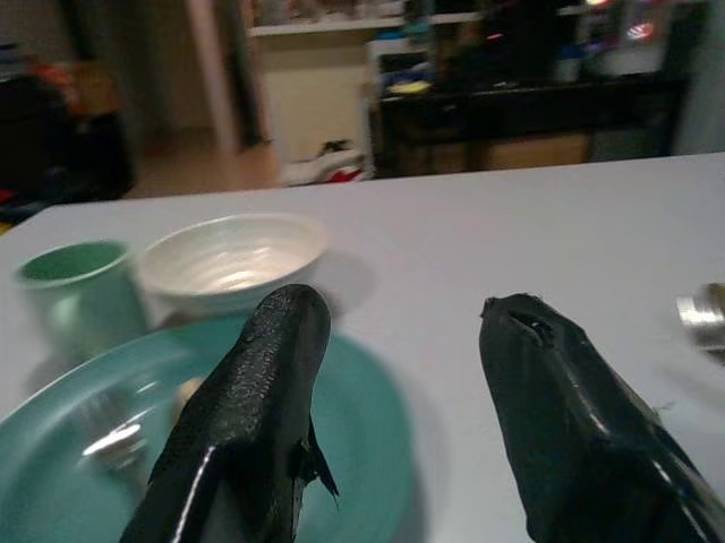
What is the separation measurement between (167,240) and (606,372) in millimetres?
392

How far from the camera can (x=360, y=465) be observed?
22.2cm

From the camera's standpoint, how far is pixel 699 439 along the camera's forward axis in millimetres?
255

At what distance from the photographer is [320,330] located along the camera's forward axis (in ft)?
0.31

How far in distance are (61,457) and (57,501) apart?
23mm

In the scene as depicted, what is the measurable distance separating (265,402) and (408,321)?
12.30 inches

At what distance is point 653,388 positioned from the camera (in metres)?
0.29

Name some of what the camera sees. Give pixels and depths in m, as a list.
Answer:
- fork (108, 440): 0.249 m

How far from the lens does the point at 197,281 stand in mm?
398

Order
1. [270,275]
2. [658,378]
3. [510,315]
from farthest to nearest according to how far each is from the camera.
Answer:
[270,275] > [658,378] > [510,315]

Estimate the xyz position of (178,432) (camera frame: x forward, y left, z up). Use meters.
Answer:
(0.061, 0.025, -0.021)

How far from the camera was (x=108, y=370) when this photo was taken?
0.28 metres

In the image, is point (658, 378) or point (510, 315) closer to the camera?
point (510, 315)

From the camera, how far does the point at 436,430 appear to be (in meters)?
0.27

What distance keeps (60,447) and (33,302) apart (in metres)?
0.10

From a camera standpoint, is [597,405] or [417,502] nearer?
[597,405]

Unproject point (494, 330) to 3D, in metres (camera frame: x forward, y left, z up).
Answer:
(0.093, -0.026, -0.012)

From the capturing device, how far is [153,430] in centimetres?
25.7
